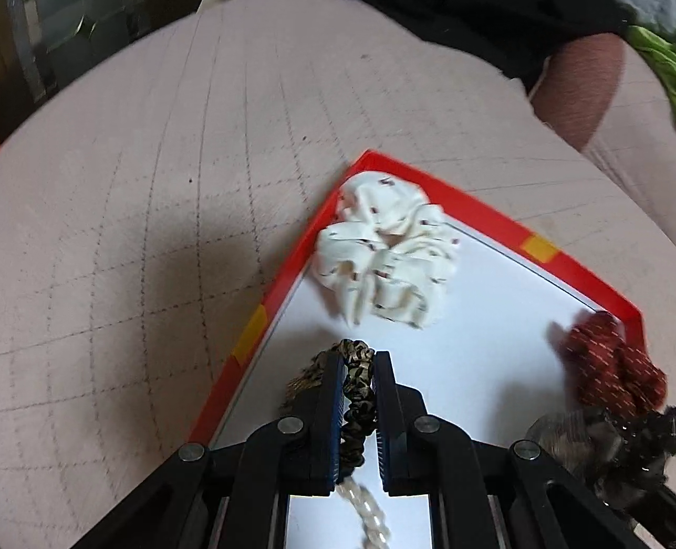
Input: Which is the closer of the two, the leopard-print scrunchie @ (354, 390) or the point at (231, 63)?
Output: The leopard-print scrunchie @ (354, 390)
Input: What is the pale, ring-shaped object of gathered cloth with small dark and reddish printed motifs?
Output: A fabric scrunchie
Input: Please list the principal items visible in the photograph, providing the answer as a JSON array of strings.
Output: ["white scrunchie with small printed motifs", "dark red scrunchie with pale specks", "dark and tan patterned gathered fabric item", "string of pale beads", "white board or tray with a red border", "beige quilted fabric", "black gripper jaws"]
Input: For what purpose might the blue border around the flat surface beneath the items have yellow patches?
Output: The border is red rather than blue, and the photograph does not show the purpose of its yellow patches.
